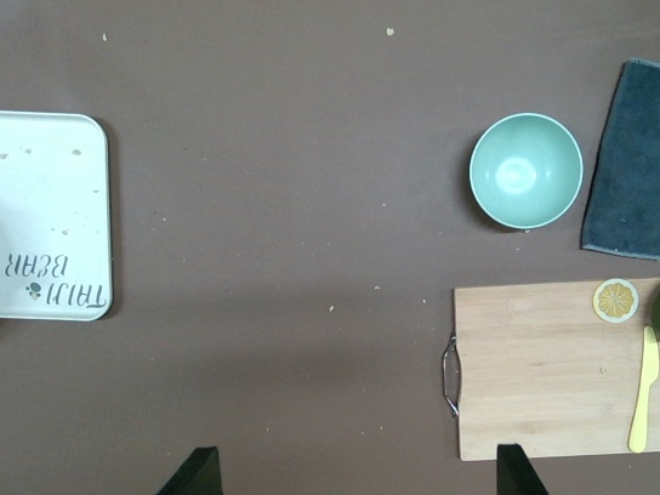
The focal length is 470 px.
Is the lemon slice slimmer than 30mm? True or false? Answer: false
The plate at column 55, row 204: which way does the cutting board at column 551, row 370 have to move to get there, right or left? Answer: left
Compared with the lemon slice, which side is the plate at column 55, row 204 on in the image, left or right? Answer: left
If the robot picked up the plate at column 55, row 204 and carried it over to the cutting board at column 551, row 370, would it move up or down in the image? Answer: down
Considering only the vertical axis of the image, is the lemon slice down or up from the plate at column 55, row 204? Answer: down
